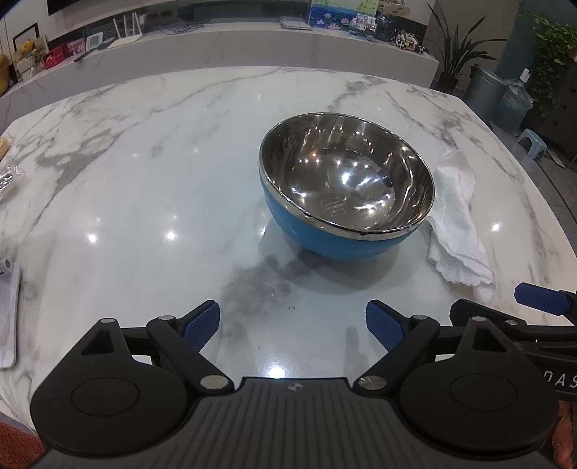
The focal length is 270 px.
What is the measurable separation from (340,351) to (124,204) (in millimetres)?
228

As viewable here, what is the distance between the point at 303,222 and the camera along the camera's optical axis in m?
0.16

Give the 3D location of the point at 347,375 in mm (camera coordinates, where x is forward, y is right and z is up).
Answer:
(161, 36, -90)

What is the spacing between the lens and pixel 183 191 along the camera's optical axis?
23.5cm

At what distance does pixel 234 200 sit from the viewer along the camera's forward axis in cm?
23.5

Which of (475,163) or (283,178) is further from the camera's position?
(475,163)

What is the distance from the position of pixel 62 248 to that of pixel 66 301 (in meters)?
0.06

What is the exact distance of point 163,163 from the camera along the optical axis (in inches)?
10.03

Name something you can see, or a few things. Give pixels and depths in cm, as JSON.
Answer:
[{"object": "bowl", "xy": [346, 191], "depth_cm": 20.3}, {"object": "marble table", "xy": [144, 202], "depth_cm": 22.4}]

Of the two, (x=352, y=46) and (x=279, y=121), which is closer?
(x=279, y=121)

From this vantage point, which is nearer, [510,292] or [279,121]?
[510,292]

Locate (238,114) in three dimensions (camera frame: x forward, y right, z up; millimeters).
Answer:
(321, -72, 165)

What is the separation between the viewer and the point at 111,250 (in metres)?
0.19

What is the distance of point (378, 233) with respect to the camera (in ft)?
0.48

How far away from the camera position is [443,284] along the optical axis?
21.0 cm

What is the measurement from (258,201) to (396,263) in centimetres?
13.1

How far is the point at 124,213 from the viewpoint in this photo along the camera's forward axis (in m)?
0.21
